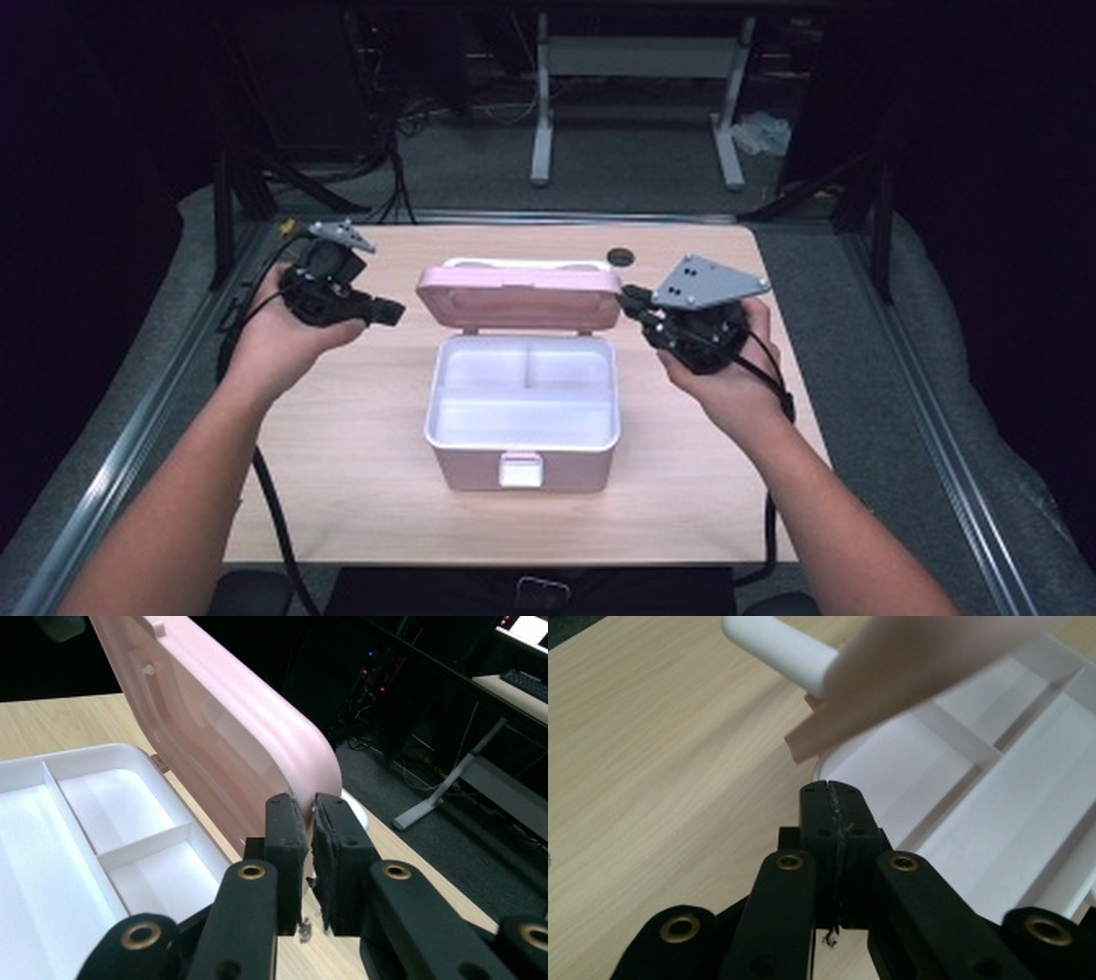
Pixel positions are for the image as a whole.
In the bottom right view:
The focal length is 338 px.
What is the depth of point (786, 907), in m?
0.060
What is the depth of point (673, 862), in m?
0.309
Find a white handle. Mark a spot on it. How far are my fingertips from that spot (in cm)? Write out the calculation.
Where the fingertips would meet: at (829, 812), depth ≈ 11.2 cm
White handle: at (781, 643), depth ≈ 14.1 cm
Ahead = object depth - fingertip depth = 14.1 - 11.2 = 2.9 cm
Right of the fingertips ≈ -1.8 cm
Down from the fingertips ≈ -7.0 cm
Straight-line distance = sqrt(ahead^2 + right^2 + down^2) = sqrt(2.9^2 + (-1.8)^2 + (-7.0)^2) = 7.8 cm
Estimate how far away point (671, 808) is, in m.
0.327
